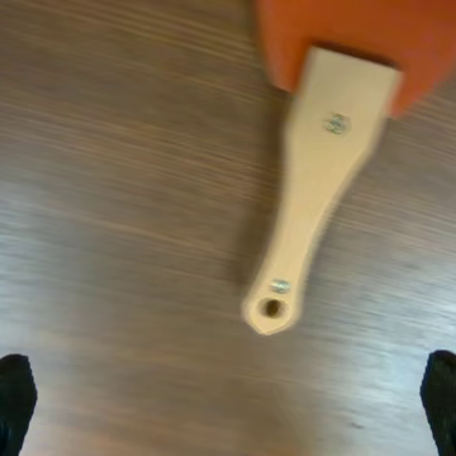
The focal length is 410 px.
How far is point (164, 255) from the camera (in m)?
0.20
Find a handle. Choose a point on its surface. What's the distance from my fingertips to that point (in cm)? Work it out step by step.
Where the fingertips would meet: pixel (227, 374), depth ≈ 9.5 cm
Handle: pixel (341, 103), depth ≈ 15.5 cm
Forward = object depth - fingertip depth = 15.5 - 9.5 = 6.0 cm
Right of the fingertips ≈ 4.2 cm
Down from the fingertips ≈ -8.1 cm
Total distance = √(forward² + right² + down²) = √(6.0² + 4.2² + (-8.1)²) = 10.9 cm
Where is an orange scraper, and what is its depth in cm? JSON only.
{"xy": [359, 52], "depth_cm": 15.3}
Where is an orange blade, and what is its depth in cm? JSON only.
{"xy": [409, 33], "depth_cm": 15.0}
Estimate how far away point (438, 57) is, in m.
0.15
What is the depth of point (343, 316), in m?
0.21
